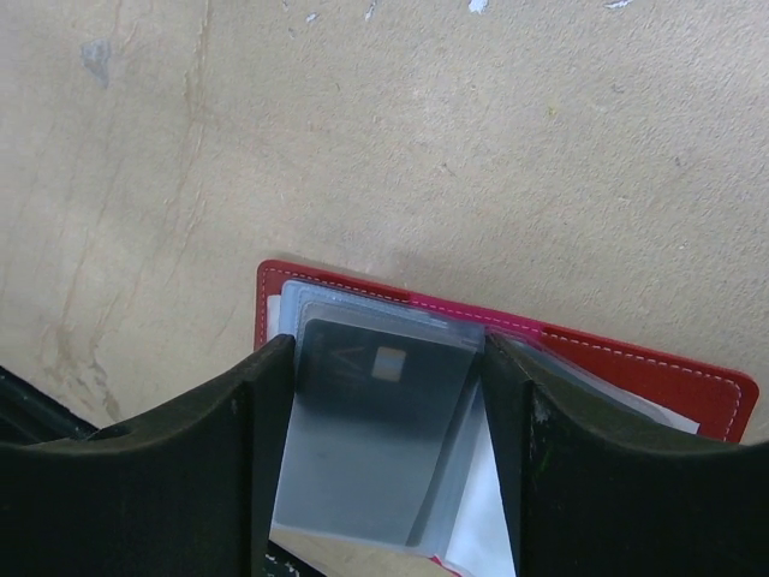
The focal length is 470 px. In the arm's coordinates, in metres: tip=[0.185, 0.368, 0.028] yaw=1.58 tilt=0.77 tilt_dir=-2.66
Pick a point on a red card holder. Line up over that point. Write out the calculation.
Red card holder: at (716, 397)
Where the gripper would land: (388, 345)
Error right in the picture ~ 0.093 m
Error up in the picture ~ -0.009 m
Picture right, in the arm's axes = (cos(yaw), sin(yaw)) = (cos(1.58), sin(1.58)) = (-0.009, 1.000)
Picture up, in the arm's axes = (-sin(yaw), cos(yaw)) = (-1.000, -0.009)
Move = error right * picture right + error up * picture up = 0.093 * (-0.009, 1.000) + (-0.009) * (-1.000, -0.009) = (0.008, 0.093) m
Goal = tip + move = (0.185, 0.368) + (0.008, 0.093) = (0.193, 0.461) m
Distance to move = sqrt(0.008**2 + 0.093**2) = 0.093 m
Lined up before moving (within 0.02 m)? 0.093 >= 0.02, so no
